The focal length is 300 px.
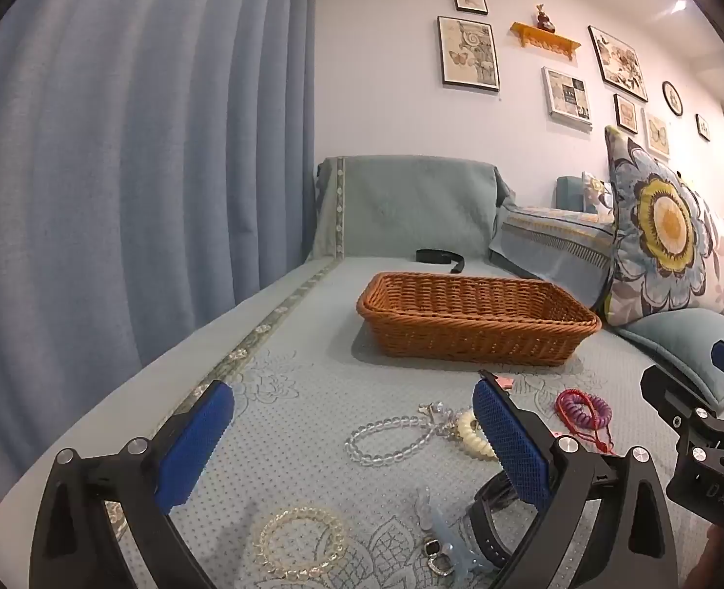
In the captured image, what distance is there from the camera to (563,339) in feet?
0.908

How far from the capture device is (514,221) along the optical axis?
103.0cm

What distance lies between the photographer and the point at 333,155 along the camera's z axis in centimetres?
136.1

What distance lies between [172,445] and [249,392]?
22.8 cm

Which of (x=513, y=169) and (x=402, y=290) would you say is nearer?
(x=402, y=290)

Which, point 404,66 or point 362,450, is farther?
point 404,66

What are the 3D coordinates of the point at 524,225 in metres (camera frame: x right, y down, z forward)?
(0.580, -0.247, 0.938)

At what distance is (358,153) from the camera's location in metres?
1.346

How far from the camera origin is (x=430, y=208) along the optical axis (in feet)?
3.961

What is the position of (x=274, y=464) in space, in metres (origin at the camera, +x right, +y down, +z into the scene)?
(-0.062, 0.123, 0.185)

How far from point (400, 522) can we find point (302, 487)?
0.069m

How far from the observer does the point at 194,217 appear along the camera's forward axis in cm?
58.6

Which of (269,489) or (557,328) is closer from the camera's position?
(269,489)

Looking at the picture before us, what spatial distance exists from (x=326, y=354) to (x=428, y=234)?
3.161 ft

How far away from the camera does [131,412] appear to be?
0.731 feet

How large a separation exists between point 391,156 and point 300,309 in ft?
3.222

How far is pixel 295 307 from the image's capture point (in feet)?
1.762

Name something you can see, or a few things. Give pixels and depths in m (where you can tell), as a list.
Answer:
- clear bead bracelet (388, 440)
- pale yellow bead bracelet (300, 542)
- cream coil tie (471, 440)
- brown wicker basket (476, 318): 0.289 m
- light blue hair clip (446, 538): 0.126 m
- black watch (485, 533): 0.115 m
